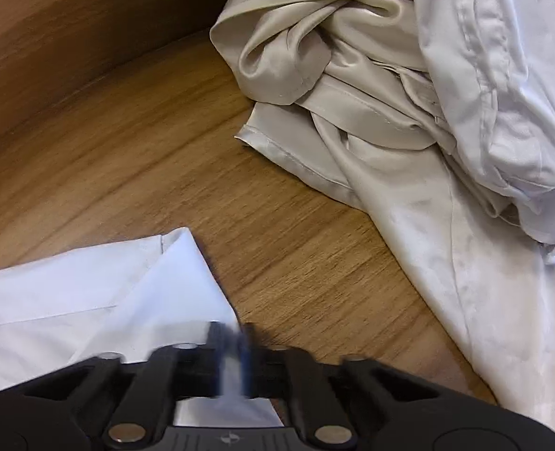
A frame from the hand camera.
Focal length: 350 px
### what depth is the spot at pixel x=301, y=145 at
The spot at pixel x=301, y=145 sits about 19cm away.

### Give me the direct distance from the spot at pixel x=501, y=298 to the spot at pixel x=298, y=425.
Roughly 18cm.

### Guess how far the spot at pixel x=397, y=160 is from the lens.
It's about 19cm away.

### What's the range from the camera to the spot at pixel x=31, y=406?
Estimated at 5cm.

### How far back from the lens is the spot at pixel x=488, y=326?
Maybe 17cm.

